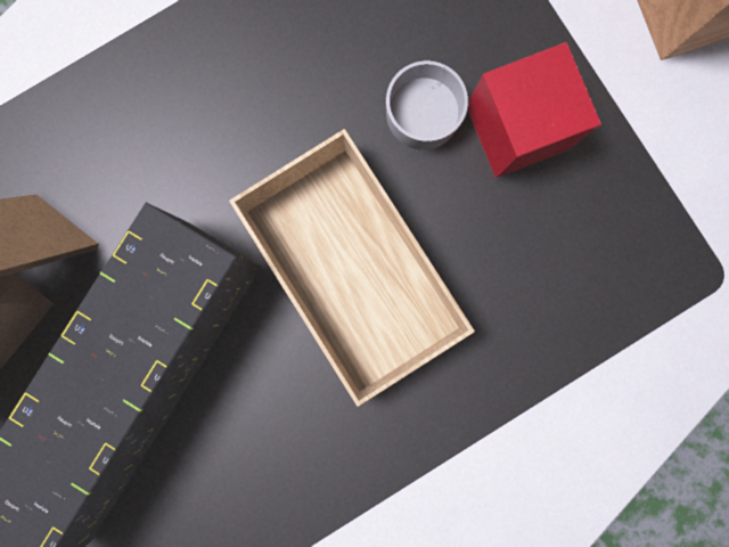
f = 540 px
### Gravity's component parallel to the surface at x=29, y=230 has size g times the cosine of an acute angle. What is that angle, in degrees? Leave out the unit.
22

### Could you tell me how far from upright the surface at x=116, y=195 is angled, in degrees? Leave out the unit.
90

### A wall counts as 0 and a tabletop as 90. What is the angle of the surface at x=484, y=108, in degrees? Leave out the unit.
0

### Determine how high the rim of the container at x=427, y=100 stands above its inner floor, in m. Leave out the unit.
0.02

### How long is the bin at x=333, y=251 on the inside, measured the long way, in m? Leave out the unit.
0.15

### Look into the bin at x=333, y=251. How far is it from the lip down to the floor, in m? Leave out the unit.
0.04

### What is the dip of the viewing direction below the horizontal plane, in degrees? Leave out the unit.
87

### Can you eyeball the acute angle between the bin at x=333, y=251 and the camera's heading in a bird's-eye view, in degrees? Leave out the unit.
31

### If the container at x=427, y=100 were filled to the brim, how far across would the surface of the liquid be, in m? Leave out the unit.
0.05

